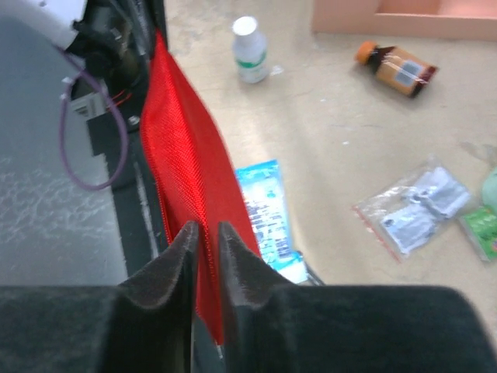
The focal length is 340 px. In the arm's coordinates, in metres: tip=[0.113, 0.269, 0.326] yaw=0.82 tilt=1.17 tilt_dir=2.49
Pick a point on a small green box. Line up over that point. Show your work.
Small green box: pixel (494, 242)
Spot straight below the gripper: (207, 226)
Offset right in the picture ≈ 0.270 m
Offset up in the picture ≈ 0.019 m, ignoring height (the point only appears below the landing spot because of the viewpoint)
Picture right, in the arm's axes = (cos(yaw), sin(yaw)) = (cos(0.82), sin(0.82)) = (0.682, 0.731)
Picture up, in the arm's axes = (-sin(yaw), cos(yaw)) = (-0.731, 0.682)
Move = offset right * picture right + offset up * picture up = 0.270 * (0.682, 0.731) + 0.019 * (-0.731, 0.682) = (0.170, 0.210) m
Target = tip + move = (0.113, 0.269) + (0.170, 0.210) = (0.283, 0.479) m
Distance to move = sqrt(0.170^2 + 0.210^2) = 0.270 m
Already lined up (within 0.02 m)? 0.270 >= 0.02, so no
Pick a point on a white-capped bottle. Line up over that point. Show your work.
White-capped bottle: pixel (249, 46)
Spot straight below the gripper: (207, 226)
Offset right in the picture ≈ 0.000 m
Offset up in the picture ≈ 0.272 m
Picture right, in the arm's axes = (cos(yaw), sin(yaw)) = (cos(0.82), sin(0.82)) = (0.682, 0.731)
Picture up, in the arm's axes = (-sin(yaw), cos(yaw)) = (-0.731, 0.682)
Move = offset right * picture right + offset up * picture up = 0.000 * (0.682, 0.731) + 0.272 * (-0.731, 0.682) = (-0.199, 0.186) m
Target = tip + move = (0.113, 0.269) + (-0.199, 0.186) = (-0.086, 0.455) m
Distance to move = sqrt((-0.199)^2 + 0.186^2) = 0.272 m
Already lined up (within 0.02 m)? 0.272 >= 0.02, so no
